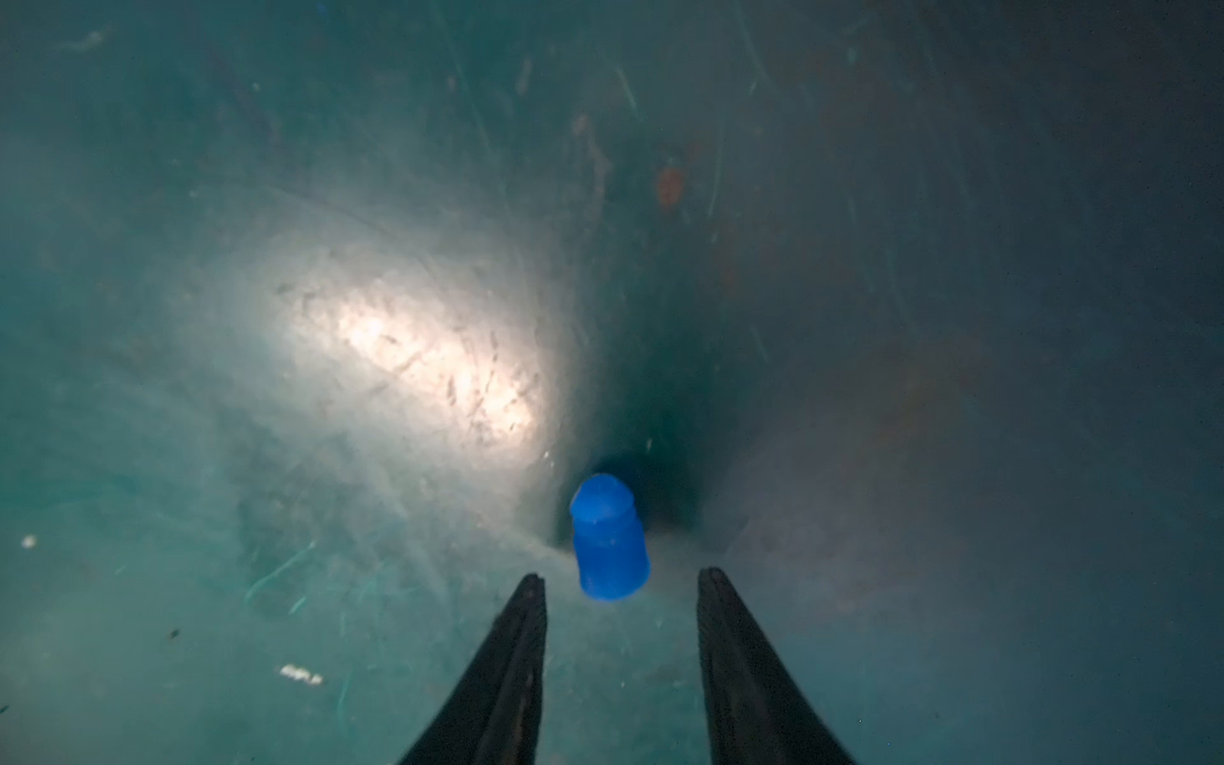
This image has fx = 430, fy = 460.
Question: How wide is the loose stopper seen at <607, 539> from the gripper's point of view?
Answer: Roughly 15 mm.

